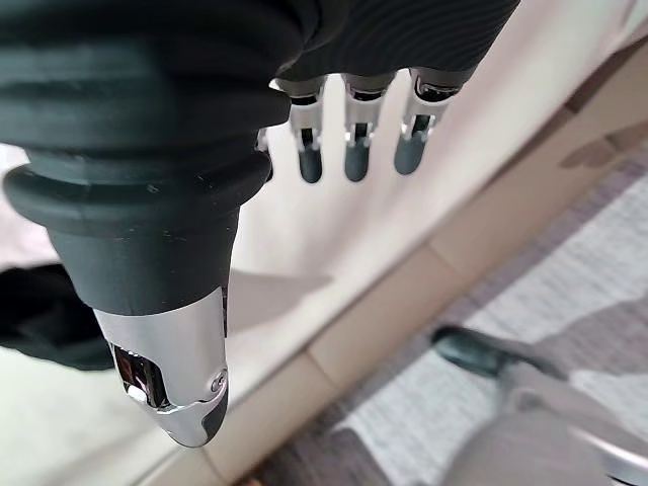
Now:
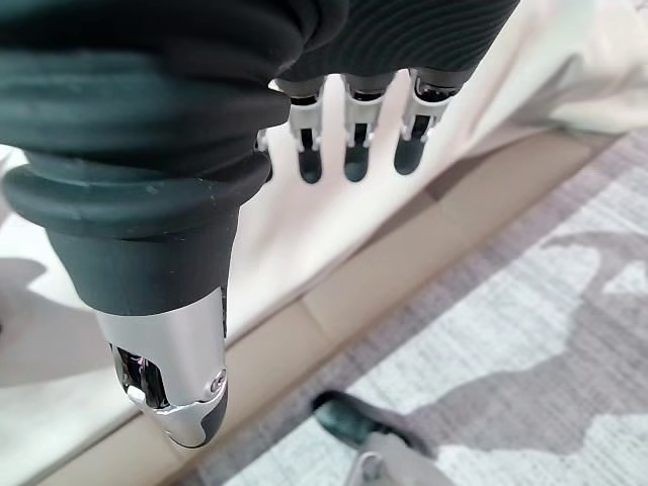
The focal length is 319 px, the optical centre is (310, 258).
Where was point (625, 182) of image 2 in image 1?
out of view
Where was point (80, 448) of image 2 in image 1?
[257, 387]
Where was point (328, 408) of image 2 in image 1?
[448, 342]
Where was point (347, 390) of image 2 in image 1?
[465, 324]
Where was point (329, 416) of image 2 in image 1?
[450, 349]
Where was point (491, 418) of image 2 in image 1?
[630, 339]
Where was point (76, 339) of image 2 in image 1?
[252, 303]
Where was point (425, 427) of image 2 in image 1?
[556, 353]
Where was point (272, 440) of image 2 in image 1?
[396, 371]
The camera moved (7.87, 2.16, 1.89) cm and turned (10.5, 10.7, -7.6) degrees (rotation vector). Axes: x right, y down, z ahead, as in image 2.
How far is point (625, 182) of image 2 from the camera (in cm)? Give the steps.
Same point in image 1: out of view, so can't triangulate
Estimated depth: about 64.4 cm
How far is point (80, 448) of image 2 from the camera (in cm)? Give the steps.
Same point in image 1: (257, 387)
Lens distortion: small
With the camera's turn undone = (257, 387) rotated by (-10.5, -10.7, 7.6) degrees = (160, 458)
Disparity in x = 160 - 80 = 80 px
Pixels from centre = 160 - 310 = -150 px
Depth = (focal length * move right - pixels from centre * move ahead) / disparity = (319 * 7.87 - (-150) * 1.89) / 80 = (2510.53 - (-283.5)) / 80 = 2794.03 / 80 = 34.9 cm
